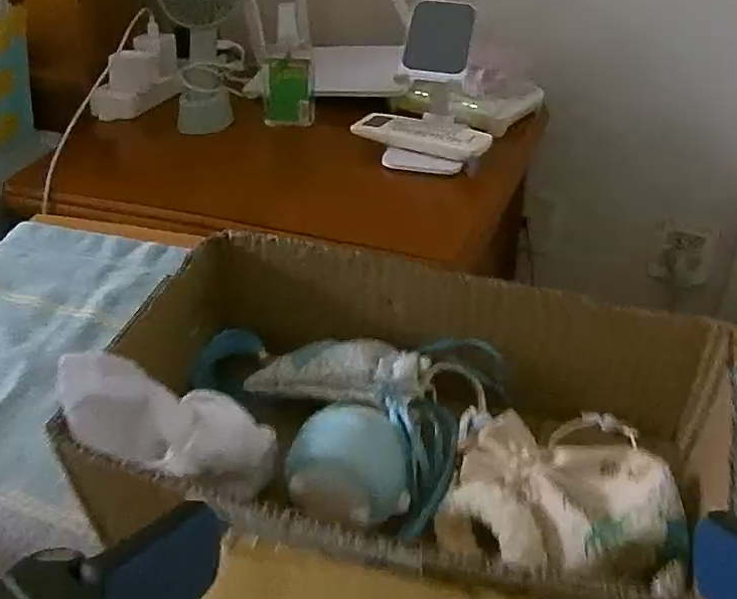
Input: Is point (169, 429) or point (255, 205) the nearer one?
Output: Point (169, 429)
Input: dist point (359, 310) to point (169, 429)? Roughly is fine.
Output: 113 millimeters
Input: i need the depth for point (359, 310)
Roughly is fine.
Output: 333 millimeters
Input: Kindly provide the distance between point (498, 404) and point (131, 301). Roughly is fine.
Output: 220 millimeters
Input: depth from camera for point (131, 301)
Roughly is fine.
Output: 421 millimeters
Input: Q: distance between point (255, 205) and point (532, 528)? Roughly is fine.
Output: 462 millimeters
Input: Need depth of point (19, 527) from the camera. Roughly is fine.
Output: 287 millimeters
